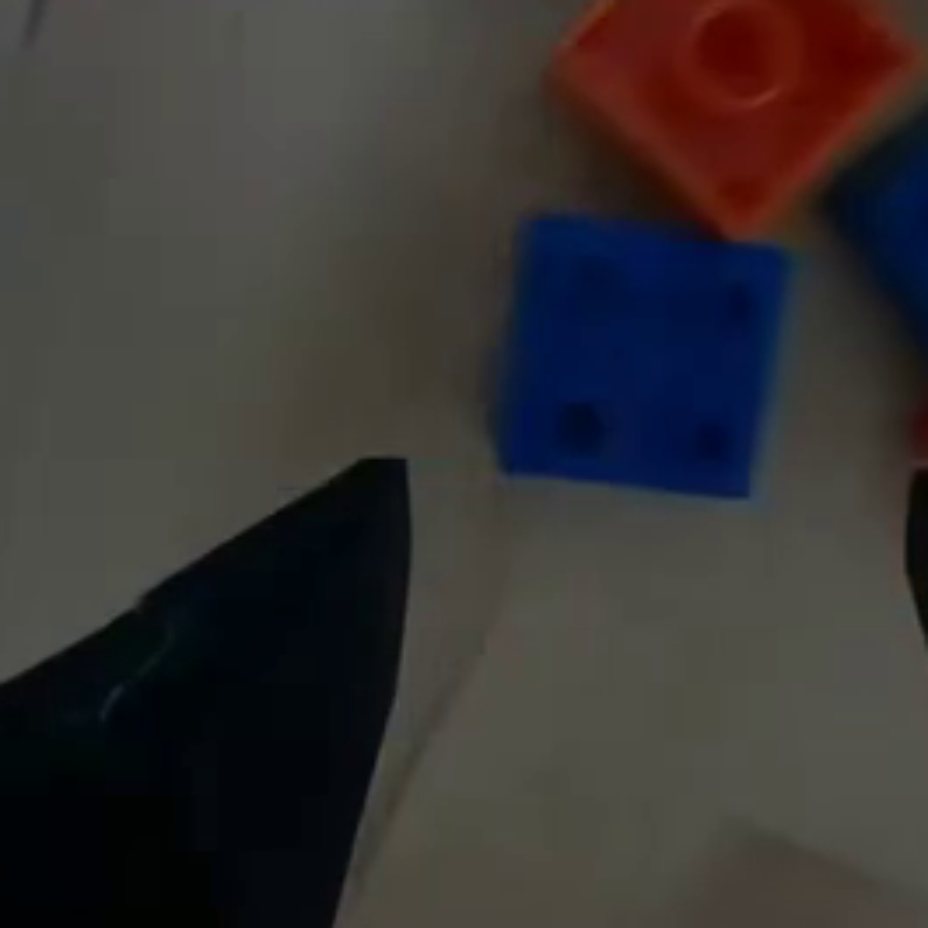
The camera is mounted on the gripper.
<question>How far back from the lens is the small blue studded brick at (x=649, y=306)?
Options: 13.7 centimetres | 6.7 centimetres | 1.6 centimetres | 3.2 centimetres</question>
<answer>13.7 centimetres</answer>
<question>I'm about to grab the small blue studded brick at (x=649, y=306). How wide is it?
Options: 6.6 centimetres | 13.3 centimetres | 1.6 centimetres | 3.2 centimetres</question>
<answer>3.2 centimetres</answer>
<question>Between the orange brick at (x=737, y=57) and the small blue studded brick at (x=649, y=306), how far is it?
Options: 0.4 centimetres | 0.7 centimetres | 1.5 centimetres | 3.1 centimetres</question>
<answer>3.1 centimetres</answer>
